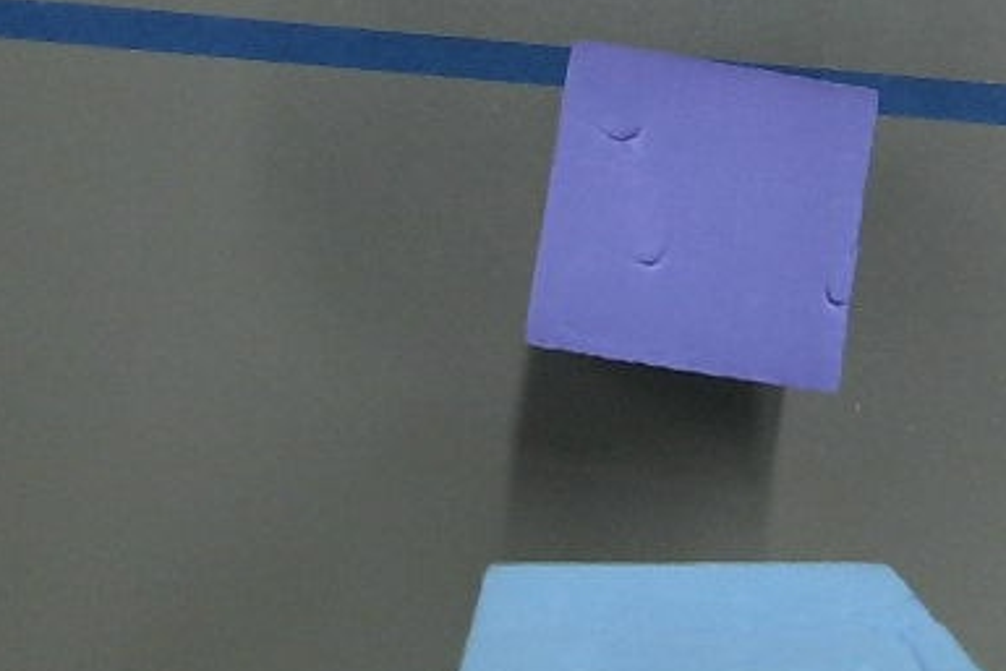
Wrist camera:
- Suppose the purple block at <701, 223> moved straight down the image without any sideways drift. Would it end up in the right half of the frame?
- yes
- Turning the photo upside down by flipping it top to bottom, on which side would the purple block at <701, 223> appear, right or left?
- right
